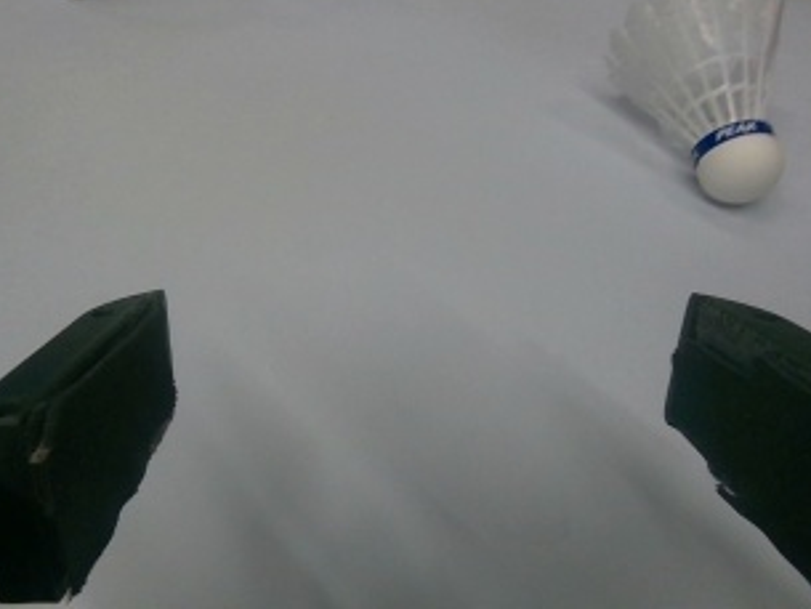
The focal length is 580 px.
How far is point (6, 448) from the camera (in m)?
0.059
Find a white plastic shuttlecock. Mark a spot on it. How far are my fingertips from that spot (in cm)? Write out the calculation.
Where the fingertips would meet: at (406, 323), depth: about 11.2 cm
White plastic shuttlecock: at (695, 38), depth: about 20.7 cm
Ahead = object depth - fingertip depth = 20.7 - 11.2 = 9.5 cm
Right of the fingertips: about 11.2 cm
Down from the fingertips: about -9.7 cm
Distance = sqrt(ahead^2 + right^2 + down^2) = sqrt(9.5^2 + 11.2^2 + (-9.7)^2) = 17.6 cm
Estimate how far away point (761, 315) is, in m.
0.078
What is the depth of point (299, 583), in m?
0.129
